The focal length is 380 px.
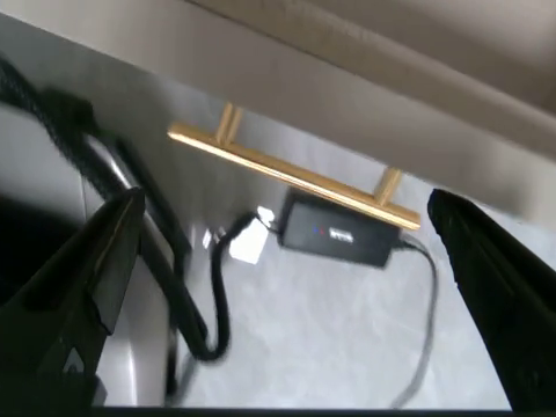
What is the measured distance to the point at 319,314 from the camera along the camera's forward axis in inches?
34.16

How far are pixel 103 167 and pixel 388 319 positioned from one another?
732mm

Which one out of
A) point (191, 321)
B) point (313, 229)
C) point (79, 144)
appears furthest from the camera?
point (313, 229)

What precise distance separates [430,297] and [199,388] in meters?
0.59

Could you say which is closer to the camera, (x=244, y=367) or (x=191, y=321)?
(x=191, y=321)

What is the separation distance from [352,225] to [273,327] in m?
0.31

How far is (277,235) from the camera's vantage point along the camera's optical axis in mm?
773

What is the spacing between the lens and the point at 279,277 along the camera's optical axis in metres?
0.82

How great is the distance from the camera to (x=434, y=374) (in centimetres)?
97.5

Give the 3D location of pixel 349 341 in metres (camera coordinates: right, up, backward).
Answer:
(0.168, -0.314, -0.908)

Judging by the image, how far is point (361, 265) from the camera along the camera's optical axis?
2.696ft

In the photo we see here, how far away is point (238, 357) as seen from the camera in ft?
2.96

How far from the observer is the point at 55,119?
0.36 metres

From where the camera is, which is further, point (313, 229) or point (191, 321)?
point (313, 229)

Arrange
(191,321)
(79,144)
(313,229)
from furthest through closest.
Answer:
(313,229)
(191,321)
(79,144)

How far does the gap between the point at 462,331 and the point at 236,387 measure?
0.57 meters

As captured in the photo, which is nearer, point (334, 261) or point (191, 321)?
point (191, 321)

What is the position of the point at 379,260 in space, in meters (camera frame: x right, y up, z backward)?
(0.211, -0.107, -0.804)

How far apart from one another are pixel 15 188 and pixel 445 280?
2.690 feet

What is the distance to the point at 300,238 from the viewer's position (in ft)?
2.50

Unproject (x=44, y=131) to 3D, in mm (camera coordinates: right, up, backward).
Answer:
(-239, 79, -376)

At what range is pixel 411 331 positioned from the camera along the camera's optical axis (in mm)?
909

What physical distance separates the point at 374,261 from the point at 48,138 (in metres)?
0.64
